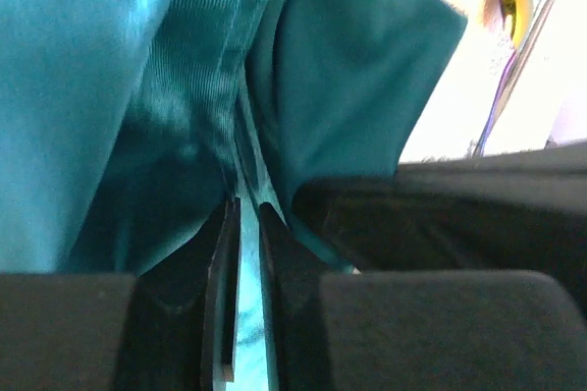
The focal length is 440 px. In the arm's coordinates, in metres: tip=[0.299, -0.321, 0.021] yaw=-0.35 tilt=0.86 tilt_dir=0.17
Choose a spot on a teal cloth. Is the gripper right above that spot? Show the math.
Teal cloth: pixel (74, 96)
Going straight down, the gripper lands at: (246, 206)
Error right in the image ≈ -0.051 m
Error up in the image ≈ 0.054 m
Image right, in the arm's axes = (cos(yaw), sin(yaw)) = (cos(-0.35), sin(-0.35)) = (0.939, -0.343)
Image up, in the arm's axes = (-sin(yaw), cos(yaw)) = (0.343, 0.939)
Move = error right × image right + error up × image up = -0.051 × (0.939, -0.343) + 0.054 × (0.343, 0.939) = (-0.029, 0.068) m
Goal = tip + move = (0.299, -0.321) + (-0.029, 0.068) = (0.270, -0.253) m
Distance to move = √((-0.029)² + 0.068²) = 0.074 m
Lined up (within 0.02 m)? 0.074 ≥ 0.02, so no
